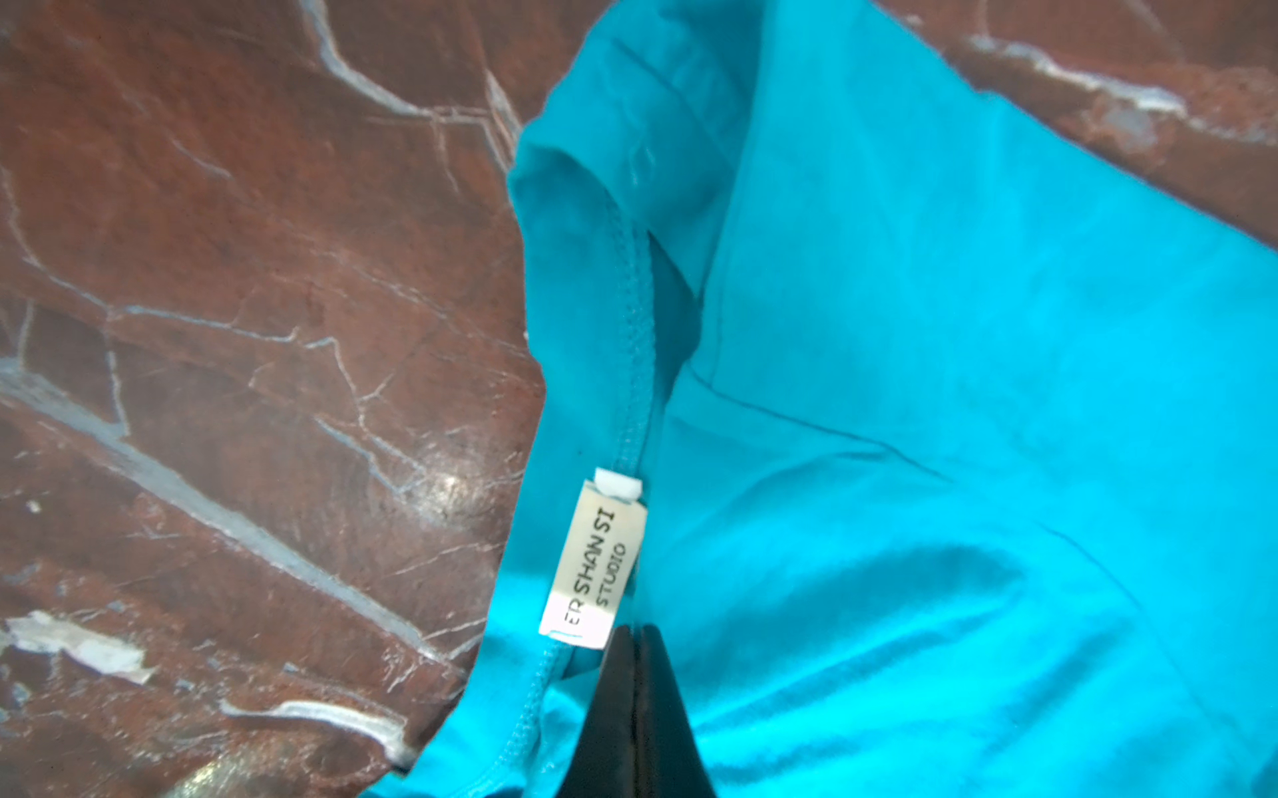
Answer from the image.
Input: Can you tell how far the cloth at (916, 353) is from the camera (meters)? No need to be exact. Just the number.
Output: 0.09
Input: Can you tell how far the pale neck label at (606, 533) is from the camera (meters)? No need to be exact. Just the number.
Output: 0.10
